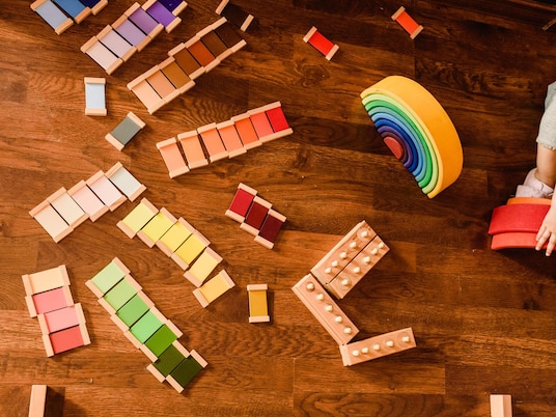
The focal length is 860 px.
Q: distance between the orange wooden block at <172, 157> and the yellow wooden block at <214, 288>? Use metres.
0.32m
From this vantage point, how far off is the row of color tablets at <223, 139>? Use metres.
2.03m
depth from camera for the red wooden block at <241, 202>
Use metres.
2.01m
How far does the camera sit from the spot at <35, 43>? Use metres.
1.99m
How far from the camera would you say the yellow wooden block at <214, 288> is? Use metres.
1.97m
